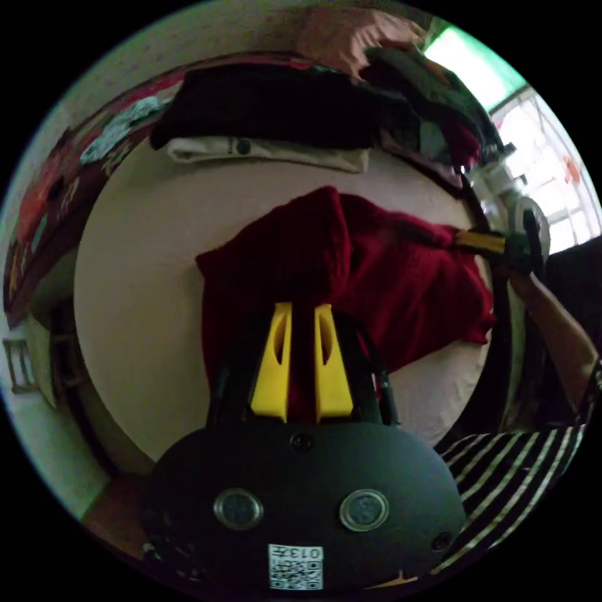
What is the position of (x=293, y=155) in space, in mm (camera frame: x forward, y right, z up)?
(250, -18, 269)

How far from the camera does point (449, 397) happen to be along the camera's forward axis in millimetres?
300

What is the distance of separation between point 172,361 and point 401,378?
0.35 metres

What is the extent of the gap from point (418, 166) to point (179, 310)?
631 millimetres

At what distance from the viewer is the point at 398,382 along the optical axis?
262mm

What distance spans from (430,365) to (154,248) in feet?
1.70

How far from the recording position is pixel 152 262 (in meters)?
0.19

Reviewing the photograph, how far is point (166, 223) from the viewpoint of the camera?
0.663 ft

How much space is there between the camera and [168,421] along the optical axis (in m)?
0.17

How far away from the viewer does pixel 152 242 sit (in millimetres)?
196

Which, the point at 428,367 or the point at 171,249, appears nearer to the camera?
the point at 171,249

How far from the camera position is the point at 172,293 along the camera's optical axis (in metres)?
0.19

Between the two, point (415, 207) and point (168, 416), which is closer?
point (168, 416)

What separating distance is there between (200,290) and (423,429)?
49.4 cm

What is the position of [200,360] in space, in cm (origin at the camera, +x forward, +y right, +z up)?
(19.3, -12.9, -6.8)

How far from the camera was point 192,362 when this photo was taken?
0.627 feet

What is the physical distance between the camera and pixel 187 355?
191mm

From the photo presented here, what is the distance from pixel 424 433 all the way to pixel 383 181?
0.55 metres

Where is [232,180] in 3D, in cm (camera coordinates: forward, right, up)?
(22.8, -11.5, 20.2)

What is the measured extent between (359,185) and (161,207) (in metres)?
0.35

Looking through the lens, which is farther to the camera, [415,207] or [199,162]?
[415,207]
